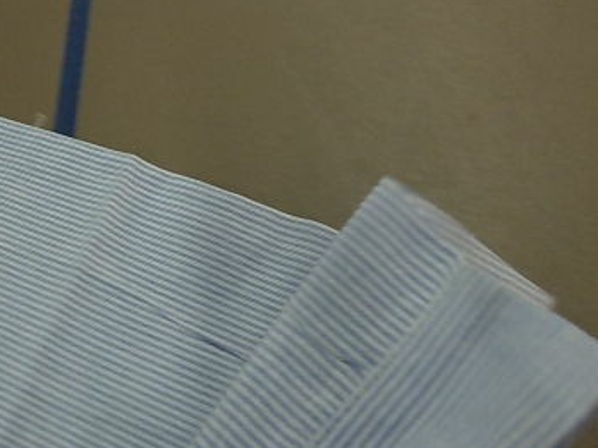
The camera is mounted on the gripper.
### how far is it the surface at [547, 248] to the surface at [358, 124]
Use centimetres. Just the number.
7.7

### Could you estimate how far the surface at [2, 220] is from the camera (centimetres)? Just the number.
29.3

### distance camera the surface at [322, 321]
Use centimetres. Just the number.
24.1

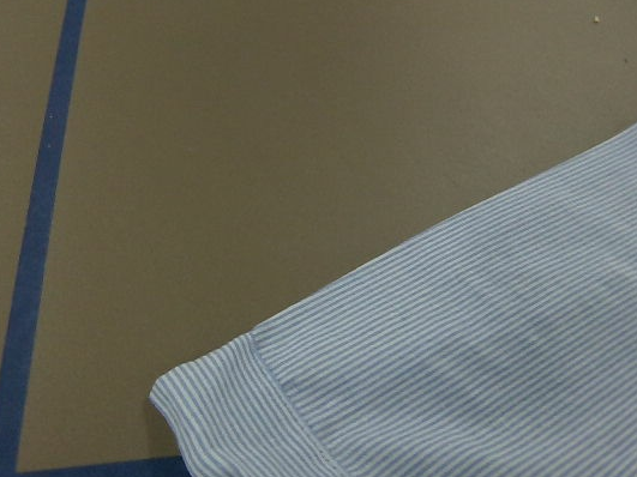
### how far is it the surface at [396, 114] to the surface at [144, 378]
Use centimetres. Just the number.
17.8

### Could you estimate how far the surface at [73, 209] is from the camera (centimetres)? Just the number.
23.3

### distance camera the surface at [284, 37]
Use centimetres. Just the number.
31.3

